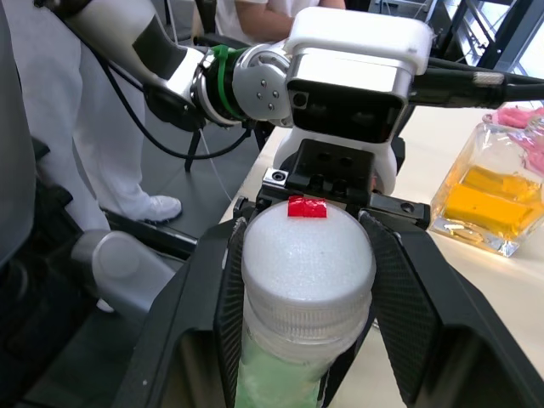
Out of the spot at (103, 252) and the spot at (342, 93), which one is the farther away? the spot at (103, 252)
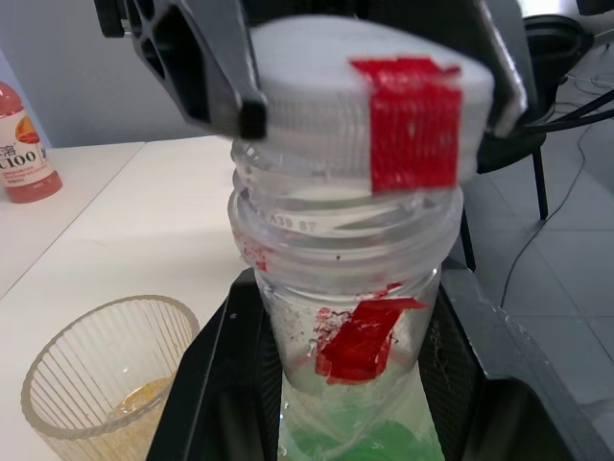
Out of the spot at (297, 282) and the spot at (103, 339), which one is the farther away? the spot at (103, 339)
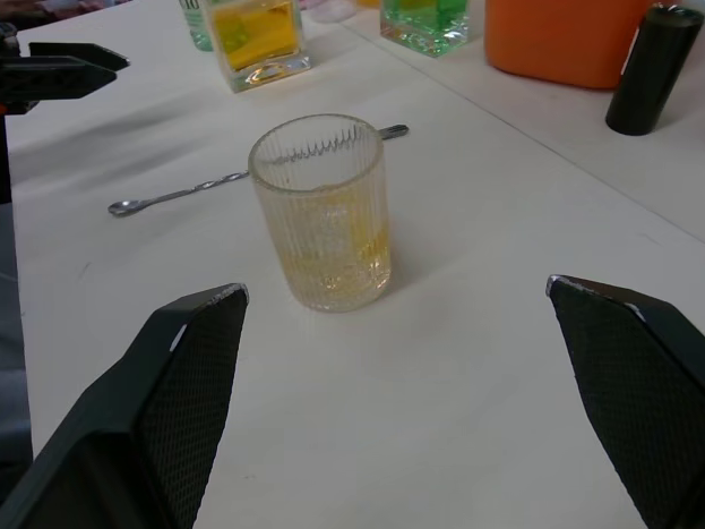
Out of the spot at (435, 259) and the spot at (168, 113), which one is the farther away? the spot at (168, 113)
